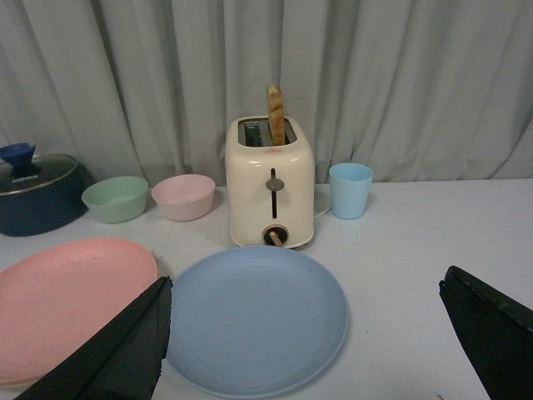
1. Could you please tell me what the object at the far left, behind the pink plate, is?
It is a dark blue cooking pot with a lid.
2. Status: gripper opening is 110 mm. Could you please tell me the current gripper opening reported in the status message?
The reported gripper opening is 110 mm.
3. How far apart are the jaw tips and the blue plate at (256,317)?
~0.332 m
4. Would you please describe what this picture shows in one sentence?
A white table in front of a pale grey curtain holds a cream toaster with a baguette-like stick in it, a dark blue pot, a green bowl, a pink bowl, a light blue cup, and pink and blue plates, with dark gripper fingers in the foreground.
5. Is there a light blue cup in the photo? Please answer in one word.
Yes
